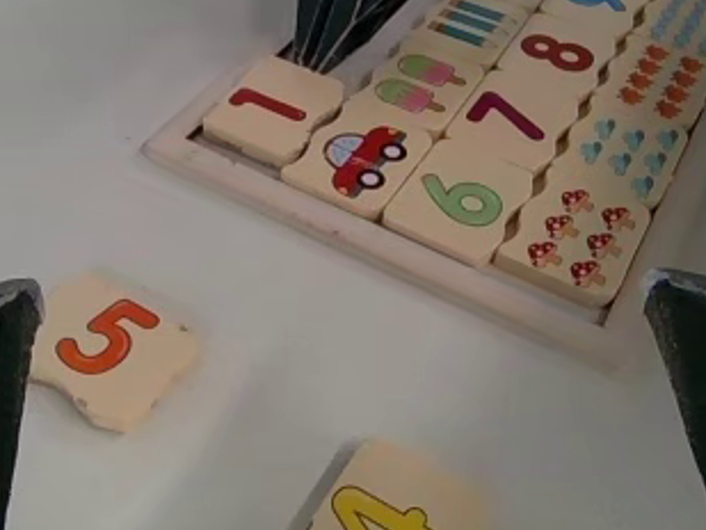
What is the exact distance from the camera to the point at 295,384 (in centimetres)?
19.4

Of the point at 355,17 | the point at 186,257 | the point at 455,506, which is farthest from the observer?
the point at 355,17

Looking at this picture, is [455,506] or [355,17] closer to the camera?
[455,506]

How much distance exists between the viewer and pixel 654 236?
232mm

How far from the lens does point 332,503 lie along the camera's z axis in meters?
0.174

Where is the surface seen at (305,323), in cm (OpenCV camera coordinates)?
(-1.1, 1.3, 20.5)

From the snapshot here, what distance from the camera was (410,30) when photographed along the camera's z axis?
0.278 m

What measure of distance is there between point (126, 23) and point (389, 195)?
0.109 meters

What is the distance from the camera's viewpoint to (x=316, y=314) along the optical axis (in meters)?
0.207

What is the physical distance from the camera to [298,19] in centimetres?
26.1

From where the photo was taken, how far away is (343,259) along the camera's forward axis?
0.218 meters

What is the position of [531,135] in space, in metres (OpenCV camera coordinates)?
(0.048, -0.035, 0.248)

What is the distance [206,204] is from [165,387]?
5.6 cm

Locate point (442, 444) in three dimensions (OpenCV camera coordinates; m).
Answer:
(0.017, 0.036, 0.188)

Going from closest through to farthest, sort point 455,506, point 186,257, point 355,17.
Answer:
point 455,506 < point 186,257 < point 355,17

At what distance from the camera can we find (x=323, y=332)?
204 mm

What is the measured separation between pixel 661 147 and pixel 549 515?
0.379 ft

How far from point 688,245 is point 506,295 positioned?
0.052 m

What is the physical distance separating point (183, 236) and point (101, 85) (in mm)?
66

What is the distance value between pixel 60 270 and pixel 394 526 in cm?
9.7

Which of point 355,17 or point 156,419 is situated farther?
point 355,17

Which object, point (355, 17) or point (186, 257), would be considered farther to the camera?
point (355, 17)

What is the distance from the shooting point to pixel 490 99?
0.257 meters
